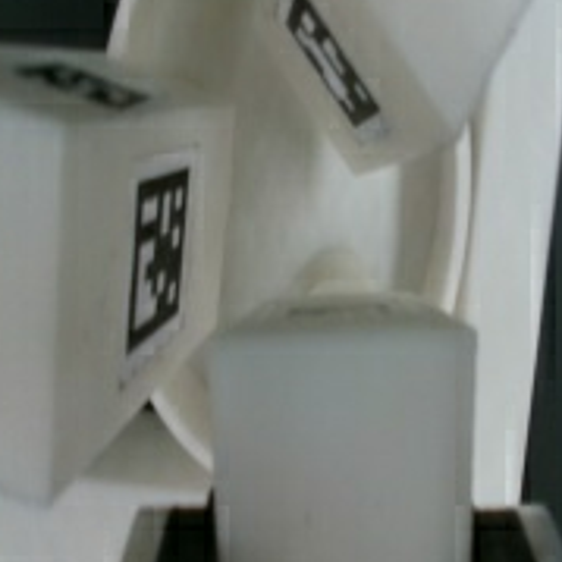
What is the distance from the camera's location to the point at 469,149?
0.129 m

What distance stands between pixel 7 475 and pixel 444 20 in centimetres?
7.8

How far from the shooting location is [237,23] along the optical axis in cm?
15.0

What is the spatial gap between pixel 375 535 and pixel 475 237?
0.263 feet

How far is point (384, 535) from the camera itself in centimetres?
6.7

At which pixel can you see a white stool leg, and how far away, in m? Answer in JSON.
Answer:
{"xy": [337, 431], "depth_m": 0.067}

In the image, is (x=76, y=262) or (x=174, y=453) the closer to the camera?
(x=76, y=262)

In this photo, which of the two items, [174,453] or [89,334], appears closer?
[89,334]

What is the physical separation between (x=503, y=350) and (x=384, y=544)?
8.4 centimetres

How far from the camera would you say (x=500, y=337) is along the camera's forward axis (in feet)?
0.444

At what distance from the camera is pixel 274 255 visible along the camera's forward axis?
0.158 metres

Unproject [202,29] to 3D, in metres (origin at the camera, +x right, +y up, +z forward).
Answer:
(-0.024, 0.043, 0.151)

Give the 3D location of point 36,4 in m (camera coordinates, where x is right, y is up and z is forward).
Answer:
(-0.076, 0.049, 0.160)

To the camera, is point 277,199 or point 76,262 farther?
point 277,199

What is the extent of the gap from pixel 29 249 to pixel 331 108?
0.067m

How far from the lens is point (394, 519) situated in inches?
2.65

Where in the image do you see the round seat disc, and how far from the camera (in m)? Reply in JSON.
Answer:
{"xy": [456, 243], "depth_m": 0.134}

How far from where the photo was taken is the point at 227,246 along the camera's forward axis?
0.158 metres

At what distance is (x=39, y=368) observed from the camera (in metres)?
0.080
